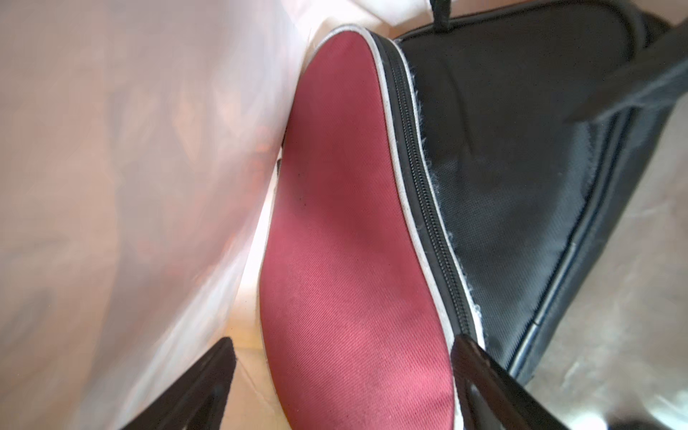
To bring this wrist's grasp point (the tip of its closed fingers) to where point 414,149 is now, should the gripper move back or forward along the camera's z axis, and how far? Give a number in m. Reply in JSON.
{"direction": "forward", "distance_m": 0.044}

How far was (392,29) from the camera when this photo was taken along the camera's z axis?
18.8cm

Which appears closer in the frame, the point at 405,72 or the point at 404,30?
the point at 405,72

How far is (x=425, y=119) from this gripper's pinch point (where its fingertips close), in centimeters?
14.0

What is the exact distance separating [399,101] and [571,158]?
0.294 ft

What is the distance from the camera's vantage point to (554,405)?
0.18 meters

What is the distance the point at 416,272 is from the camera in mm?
127

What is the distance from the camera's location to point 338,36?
0.17m

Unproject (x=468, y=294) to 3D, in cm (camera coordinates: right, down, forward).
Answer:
(6.7, 4.0, 12.4)

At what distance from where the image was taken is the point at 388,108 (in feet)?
0.47

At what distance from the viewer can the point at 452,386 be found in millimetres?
116

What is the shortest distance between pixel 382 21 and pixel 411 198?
0.14 metres

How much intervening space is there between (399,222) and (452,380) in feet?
0.25

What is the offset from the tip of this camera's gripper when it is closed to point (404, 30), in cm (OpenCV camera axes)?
(4.9, -18.0, 8.9)

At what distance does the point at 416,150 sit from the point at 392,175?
0.064 feet

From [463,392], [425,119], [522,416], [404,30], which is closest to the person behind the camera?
[522,416]

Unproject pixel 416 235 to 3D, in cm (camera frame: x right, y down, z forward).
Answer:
(4.1, 1.2, 13.1)

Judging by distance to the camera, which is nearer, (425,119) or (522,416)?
(522,416)

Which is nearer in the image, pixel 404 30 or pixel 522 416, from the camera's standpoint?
pixel 522 416

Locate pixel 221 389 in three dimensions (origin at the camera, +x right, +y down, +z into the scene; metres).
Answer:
(-0.042, 0.059, 0.085)

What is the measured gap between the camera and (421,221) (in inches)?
5.18

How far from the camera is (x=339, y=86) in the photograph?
0.17 m

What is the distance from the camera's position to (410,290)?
0.13m

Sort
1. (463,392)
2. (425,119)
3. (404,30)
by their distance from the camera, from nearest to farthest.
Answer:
1. (463,392)
2. (425,119)
3. (404,30)

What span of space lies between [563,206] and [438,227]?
60 millimetres

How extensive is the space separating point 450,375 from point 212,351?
0.353 feet
